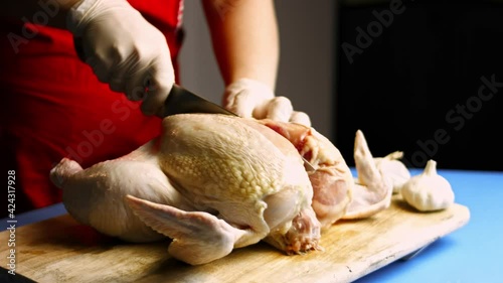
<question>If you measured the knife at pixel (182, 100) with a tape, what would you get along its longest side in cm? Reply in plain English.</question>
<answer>It comes to about 28.3 cm.</answer>
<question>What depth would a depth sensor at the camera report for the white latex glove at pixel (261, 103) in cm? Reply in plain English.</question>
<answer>Depth: 123.8 cm.</answer>
